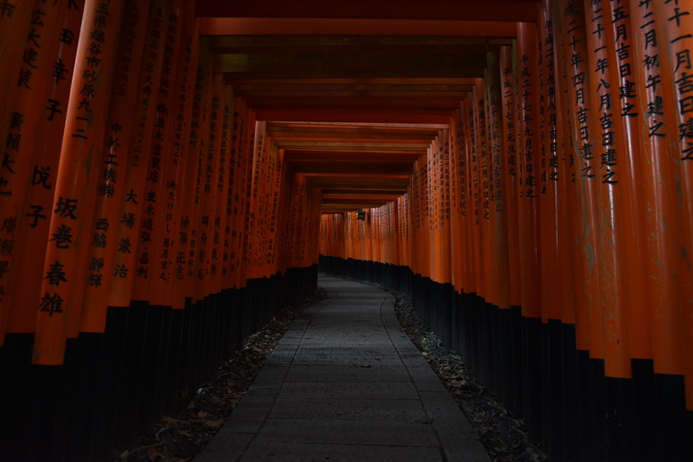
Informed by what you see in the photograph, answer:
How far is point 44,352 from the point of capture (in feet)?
7.00

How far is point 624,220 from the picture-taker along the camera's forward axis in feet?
7.00

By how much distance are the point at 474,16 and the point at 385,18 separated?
725 mm

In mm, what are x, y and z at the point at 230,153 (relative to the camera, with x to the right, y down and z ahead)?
(-1357, -903, 5234)

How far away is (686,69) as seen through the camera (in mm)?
1701

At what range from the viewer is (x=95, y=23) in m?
2.39

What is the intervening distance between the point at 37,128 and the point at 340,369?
12.9 ft

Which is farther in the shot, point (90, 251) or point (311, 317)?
point (311, 317)

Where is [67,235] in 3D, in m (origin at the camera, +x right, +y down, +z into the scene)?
(-1.41, 0.02, 2.27)

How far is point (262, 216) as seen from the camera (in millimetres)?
7648

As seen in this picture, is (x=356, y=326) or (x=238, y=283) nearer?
(x=238, y=283)

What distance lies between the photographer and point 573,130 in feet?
8.13

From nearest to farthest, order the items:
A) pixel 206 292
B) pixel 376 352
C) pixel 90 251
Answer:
pixel 90 251, pixel 206 292, pixel 376 352

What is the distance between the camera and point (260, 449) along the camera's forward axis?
9.86ft

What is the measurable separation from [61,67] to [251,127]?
4.21m

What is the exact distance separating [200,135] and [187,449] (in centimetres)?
258

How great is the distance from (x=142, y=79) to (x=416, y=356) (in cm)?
442

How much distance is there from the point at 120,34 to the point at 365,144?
5800 millimetres

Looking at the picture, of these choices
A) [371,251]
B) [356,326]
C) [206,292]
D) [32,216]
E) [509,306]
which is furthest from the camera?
[371,251]

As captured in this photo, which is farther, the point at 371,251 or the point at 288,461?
the point at 371,251

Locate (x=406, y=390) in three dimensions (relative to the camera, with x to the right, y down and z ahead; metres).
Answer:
(0.58, 1.54, 4.34)

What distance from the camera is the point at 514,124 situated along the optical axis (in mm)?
3707

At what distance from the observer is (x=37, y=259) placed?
6.64 ft
